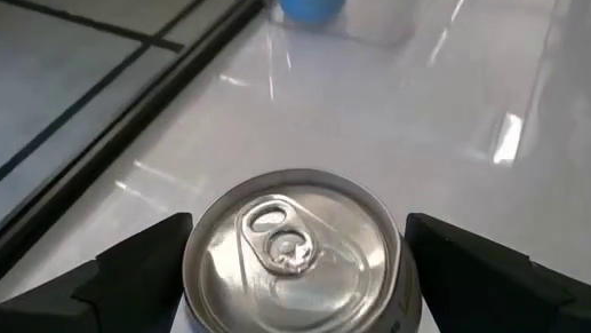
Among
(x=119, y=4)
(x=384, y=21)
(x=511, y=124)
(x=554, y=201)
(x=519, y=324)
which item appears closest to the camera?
(x=519, y=324)

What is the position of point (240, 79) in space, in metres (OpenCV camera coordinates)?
(-0.044, -0.070, 0.295)

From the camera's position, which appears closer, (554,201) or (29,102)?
(554,201)

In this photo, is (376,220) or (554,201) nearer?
(376,220)

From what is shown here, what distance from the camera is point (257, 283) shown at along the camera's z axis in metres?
0.082

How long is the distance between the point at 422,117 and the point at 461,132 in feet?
0.086

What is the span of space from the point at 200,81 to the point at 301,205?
0.764 feet

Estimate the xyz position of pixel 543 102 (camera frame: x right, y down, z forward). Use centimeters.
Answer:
(16.4, -4.2, 25.5)

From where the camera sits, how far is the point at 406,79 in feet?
0.912

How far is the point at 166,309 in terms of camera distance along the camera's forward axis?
8.5cm

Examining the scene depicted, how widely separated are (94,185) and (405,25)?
273 millimetres

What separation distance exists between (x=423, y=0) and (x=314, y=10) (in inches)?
3.74

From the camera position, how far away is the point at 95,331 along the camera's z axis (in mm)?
57

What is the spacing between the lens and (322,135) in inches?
10.07

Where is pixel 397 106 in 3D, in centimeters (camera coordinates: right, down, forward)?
(7.1, -4.2, 26.4)

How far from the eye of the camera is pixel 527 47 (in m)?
0.285

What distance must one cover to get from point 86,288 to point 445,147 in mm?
226

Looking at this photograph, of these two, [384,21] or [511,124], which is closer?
[511,124]

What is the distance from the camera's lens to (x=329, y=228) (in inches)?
3.54

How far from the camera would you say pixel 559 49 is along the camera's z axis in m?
0.281

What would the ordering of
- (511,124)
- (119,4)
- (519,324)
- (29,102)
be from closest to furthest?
(519,324) → (511,124) → (29,102) → (119,4)

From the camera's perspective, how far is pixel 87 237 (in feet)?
0.745

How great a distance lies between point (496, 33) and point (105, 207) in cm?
31.7
